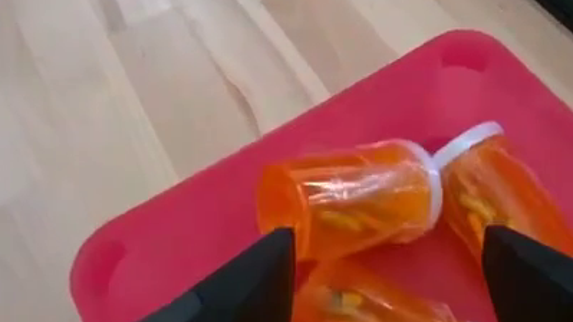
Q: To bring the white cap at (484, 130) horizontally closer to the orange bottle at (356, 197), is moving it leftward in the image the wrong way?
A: no
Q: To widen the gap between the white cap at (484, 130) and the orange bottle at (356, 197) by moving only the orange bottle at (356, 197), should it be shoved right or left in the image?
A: left
